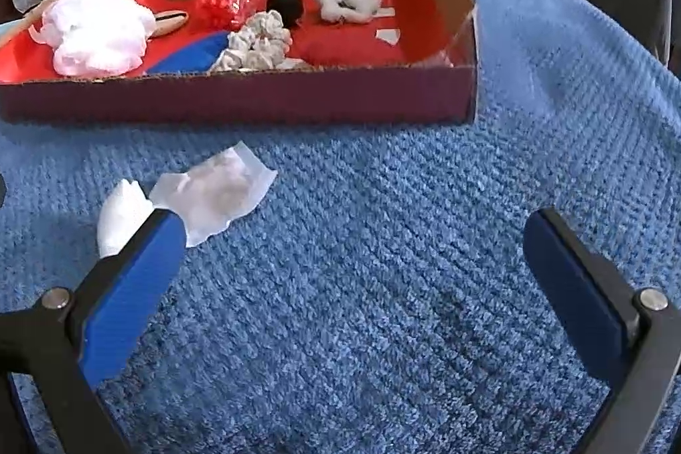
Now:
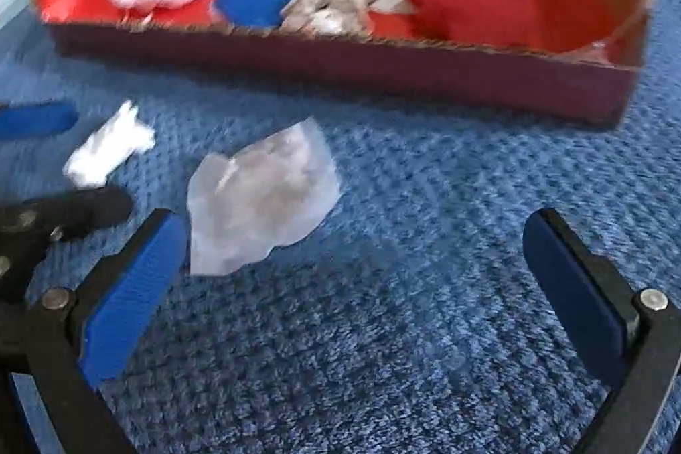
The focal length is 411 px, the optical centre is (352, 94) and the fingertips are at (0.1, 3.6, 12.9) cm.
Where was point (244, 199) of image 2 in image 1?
[200, 198]
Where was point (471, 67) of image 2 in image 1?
[357, 85]
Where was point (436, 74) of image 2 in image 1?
[331, 102]
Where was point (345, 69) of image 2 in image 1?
[265, 102]
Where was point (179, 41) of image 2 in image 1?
[130, 91]
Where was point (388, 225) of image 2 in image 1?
[313, 201]
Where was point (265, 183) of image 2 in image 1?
[214, 185]
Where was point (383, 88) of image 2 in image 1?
[291, 121]
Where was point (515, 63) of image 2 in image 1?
[388, 75]
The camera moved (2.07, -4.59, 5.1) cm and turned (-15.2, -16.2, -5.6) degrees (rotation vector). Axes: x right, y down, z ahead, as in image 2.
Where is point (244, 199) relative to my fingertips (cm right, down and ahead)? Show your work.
In image 1: (200, 198)
Lens distortion: small
Corrected for the turn = (200, 198) rotated by (15.2, 16.2, 5.6) degrees = (322, 75)
Disparity in y = 75 - 199 = -124 px
Pixels from centre = 75 - 94 = -19 px
Depth = (focal length · move down - pixels from centre · move ahead) / disparity = (411 · (-4.59) - (-19) · 5.1) / (-124) = (-1886.49 - (-96.9)) / (-124) = -1789.59 / (-124) = 14.4 cm
Right of the camera ≈ -4.0 cm
Down from the camera ≈ 3.9 cm
Offset = (right, down, depth) - fingertips = (-4.0, 3.9, 14.4) - (0.1, 3.6, 12.9) = (-4.1, 0.3, 1.5) cm
Between the fingers? maybe
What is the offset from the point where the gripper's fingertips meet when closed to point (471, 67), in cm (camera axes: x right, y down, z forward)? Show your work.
In image 1: (357, 85)
Lens distortion: small
Corrected for the turn = (357, 85) rotated by (15.2, 16.2, 5.6) degrees = (487, -24)
Disparity in y = -24 - 67 = -91 px
Pixels from centre = -24 - 94 = -118 px
Depth = (focal length · move down - pixels from centre · move ahead) / disparity = (411 · (-4.59) - (-118) · 5.1) / (-91) = (-1886.49 - (-601.8)) / (-91) = -1284.69 / (-91) = 14.1 cm
Right of the camera = (x - centre x) · depth / focal length = (471 - 352) · 14.1 / 411 = 4.1 cm
Down from the camera = (y - centre y) · depth / focal length = (67 - 94) · 14.1 / 411 = -0.9 cm
Offset = (right, down, depth) - fingertips = (4.1, -0.9, 14.1) - (0.1, 3.6, 12.9) = (4.0, -4.5, 1.2) cm
Between the fingers? no
